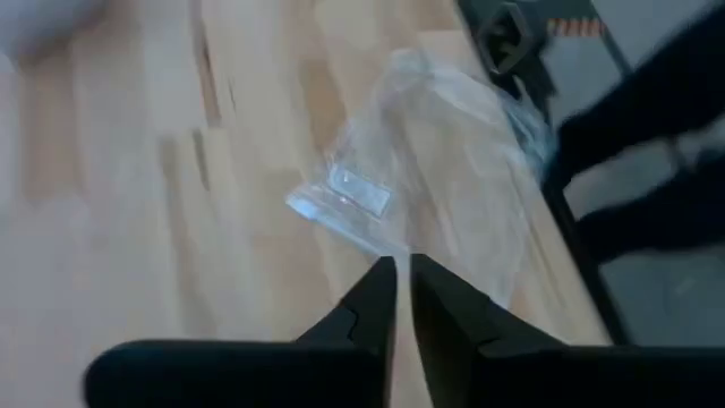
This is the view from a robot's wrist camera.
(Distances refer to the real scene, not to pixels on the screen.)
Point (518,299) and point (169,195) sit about 24.6 cm from each other.
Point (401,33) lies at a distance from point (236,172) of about 19.2 cm.
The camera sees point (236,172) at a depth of 24.4 cm.
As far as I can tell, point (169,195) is 22.9 cm from the camera.
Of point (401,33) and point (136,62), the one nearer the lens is point (136,62).
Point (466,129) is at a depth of 30.2 cm.
